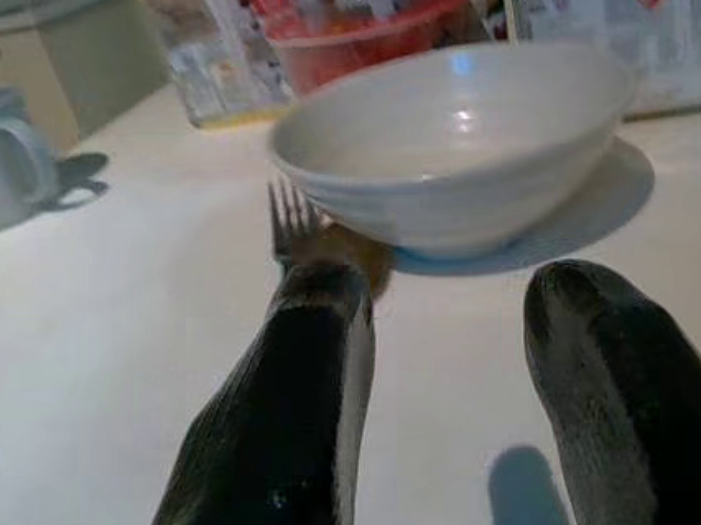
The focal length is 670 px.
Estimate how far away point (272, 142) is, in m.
0.29
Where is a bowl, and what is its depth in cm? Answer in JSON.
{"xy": [438, 152], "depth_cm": 33.6}
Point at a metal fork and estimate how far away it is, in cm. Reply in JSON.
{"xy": [295, 218], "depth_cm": 35.9}
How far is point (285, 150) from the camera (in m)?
0.29
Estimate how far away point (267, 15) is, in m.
0.48
